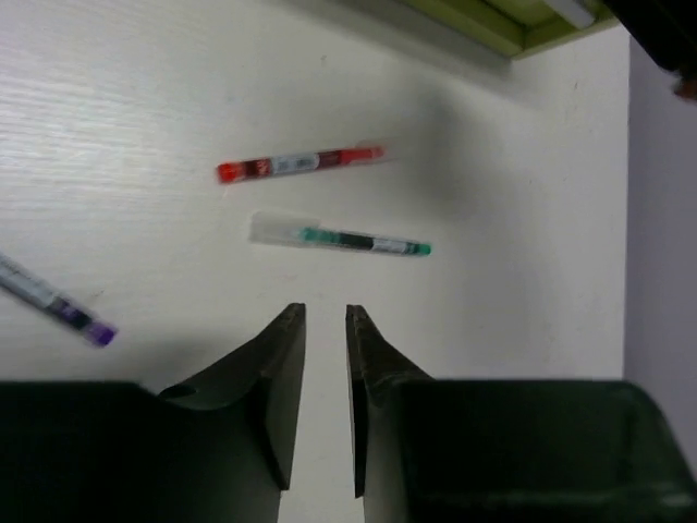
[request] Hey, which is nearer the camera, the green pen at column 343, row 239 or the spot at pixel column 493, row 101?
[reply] the green pen at column 343, row 239
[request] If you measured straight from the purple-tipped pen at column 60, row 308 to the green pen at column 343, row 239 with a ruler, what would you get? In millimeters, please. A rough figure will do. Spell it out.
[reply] one hundred fifty-three millimetres
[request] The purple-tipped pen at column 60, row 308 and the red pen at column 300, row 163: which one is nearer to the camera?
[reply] the purple-tipped pen
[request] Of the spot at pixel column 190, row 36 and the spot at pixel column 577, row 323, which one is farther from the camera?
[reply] the spot at pixel column 577, row 323
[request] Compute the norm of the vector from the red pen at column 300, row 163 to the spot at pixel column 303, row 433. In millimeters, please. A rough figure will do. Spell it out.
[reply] one hundred sixty millimetres
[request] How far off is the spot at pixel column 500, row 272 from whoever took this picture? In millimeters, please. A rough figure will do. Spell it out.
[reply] three hundred eighty-eight millimetres
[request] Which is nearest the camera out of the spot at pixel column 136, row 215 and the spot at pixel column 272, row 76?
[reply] the spot at pixel column 136, row 215
